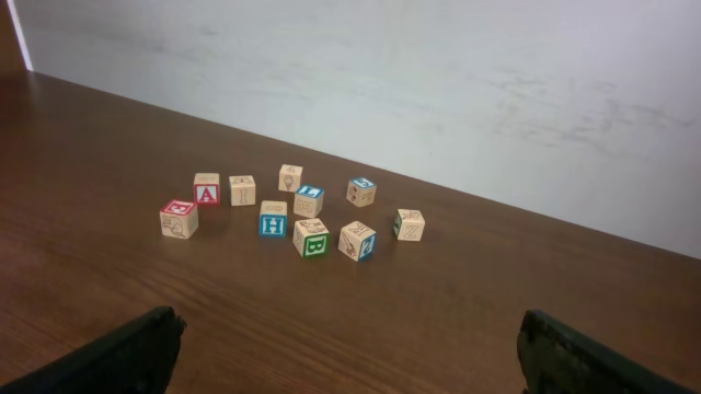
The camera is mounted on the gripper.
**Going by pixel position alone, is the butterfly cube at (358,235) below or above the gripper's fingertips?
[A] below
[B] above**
B

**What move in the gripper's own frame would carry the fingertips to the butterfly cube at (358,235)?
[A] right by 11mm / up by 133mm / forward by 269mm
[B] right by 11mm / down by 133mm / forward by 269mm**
B

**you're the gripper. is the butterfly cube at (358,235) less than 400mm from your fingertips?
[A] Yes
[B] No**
A

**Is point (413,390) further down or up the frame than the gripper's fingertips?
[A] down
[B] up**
A

